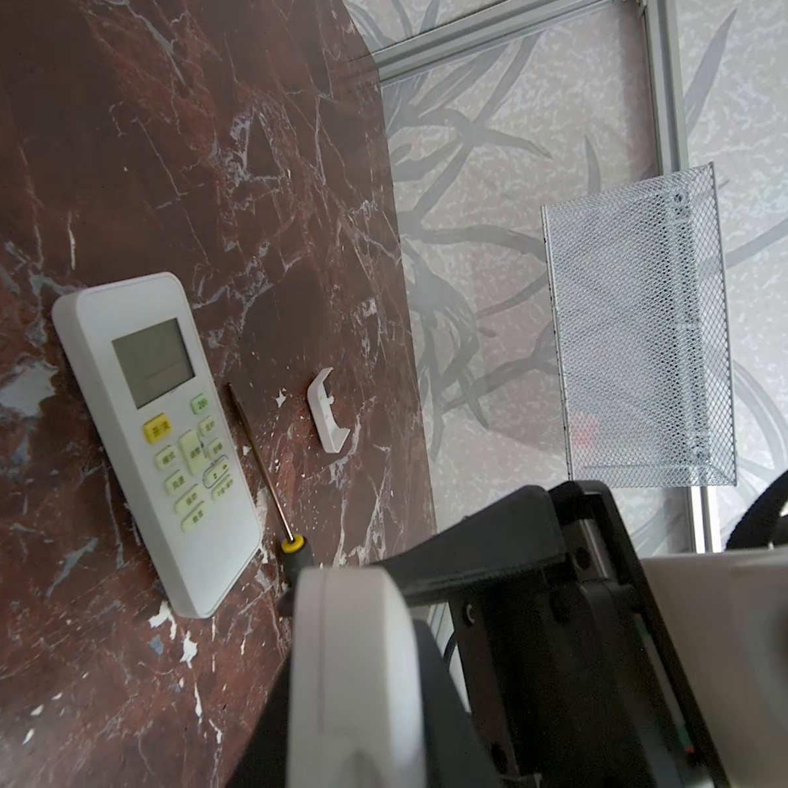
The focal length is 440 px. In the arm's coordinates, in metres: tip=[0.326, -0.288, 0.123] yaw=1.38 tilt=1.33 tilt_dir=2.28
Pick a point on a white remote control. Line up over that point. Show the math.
White remote control: pixel (123, 324)
Going straight down, the gripper lands at: (364, 648)
Error right in the image: about -0.001 m
Error up in the image: about 0.096 m
Image right, in the arm's axes = (cos(yaw), sin(yaw)) = (cos(1.38), sin(1.38)) = (0.190, 0.982)
Image up, in the arm's axes = (-sin(yaw), cos(yaw)) = (-0.982, 0.190)
Move = error right * image right + error up * image up = -0.001 * (0.190, 0.982) + 0.096 * (-0.982, 0.190) = (-0.094, 0.017) m
Target = tip + move = (0.326, -0.288) + (-0.094, 0.017) = (0.232, -0.271) m
Length of the move = sqrt((-0.094)^2 + 0.017^2) = 0.096 m
Lined up before the move (within 0.02 m)? 0.096 >= 0.02, so no
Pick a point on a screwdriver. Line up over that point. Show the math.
Screwdriver: pixel (298, 546)
Going straight down, the gripper lands at: (364, 648)
Error right in the image: about 0.146 m (measured parallel to the ground, though from here the point appears left of the landing spot)
Error up in the image: about 0.034 m
Image right, in the arm's axes = (cos(yaw), sin(yaw)) = (cos(1.38), sin(1.38)) = (0.190, 0.982)
Image up, in the arm's axes = (-sin(yaw), cos(yaw)) = (-0.982, 0.190)
Move = error right * image right + error up * image up = 0.146 * (0.190, 0.982) + 0.034 * (-0.982, 0.190) = (-0.006, 0.150) m
Target = tip + move = (0.326, -0.288) + (-0.006, 0.150) = (0.320, -0.138) m
Length of the move = sqrt((-0.006)^2 + 0.150^2) = 0.150 m
Lined up before the move (within 0.02 m)? 0.150 >= 0.02, so no
